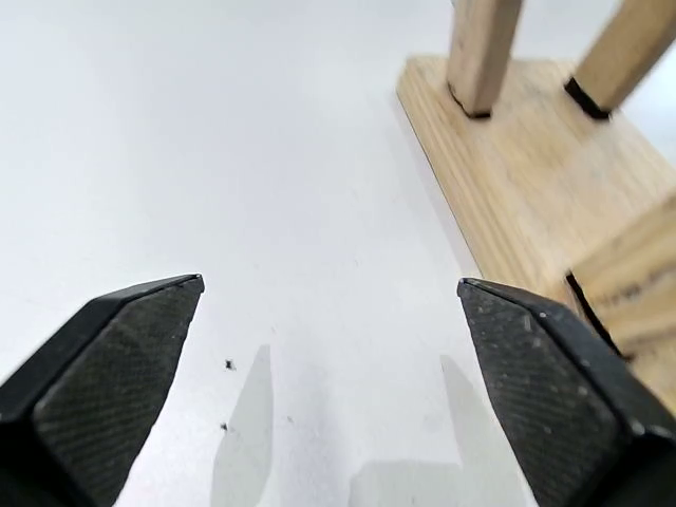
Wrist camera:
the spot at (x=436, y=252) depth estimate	18 centimeters
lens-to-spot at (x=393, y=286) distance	16 centimeters
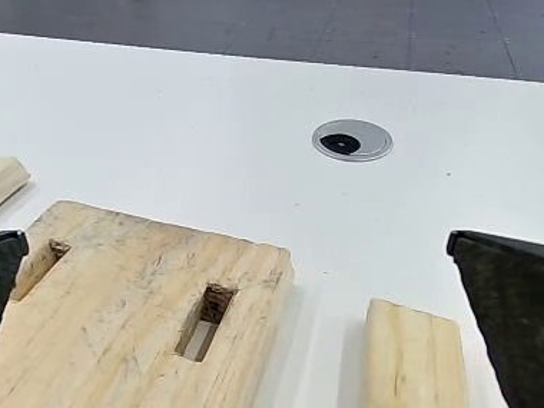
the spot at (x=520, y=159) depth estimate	31 centimeters
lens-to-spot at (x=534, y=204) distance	28 centimeters
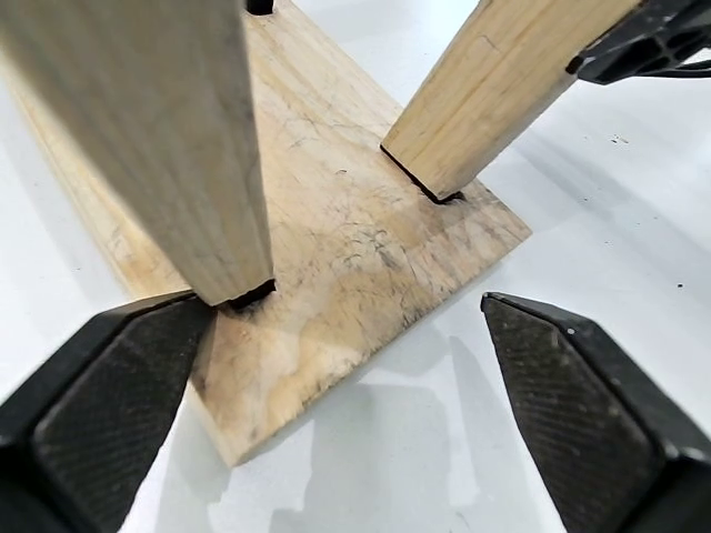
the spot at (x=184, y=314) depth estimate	8 centimeters
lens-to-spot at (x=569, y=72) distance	10 centimeters
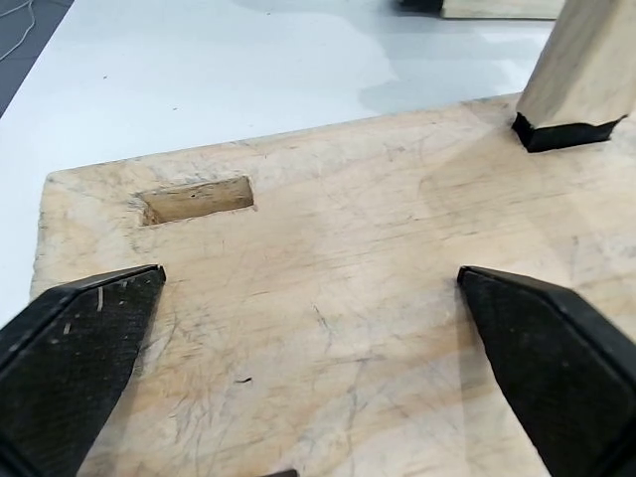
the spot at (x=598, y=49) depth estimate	10 centimeters
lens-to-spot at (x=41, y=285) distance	10 centimeters
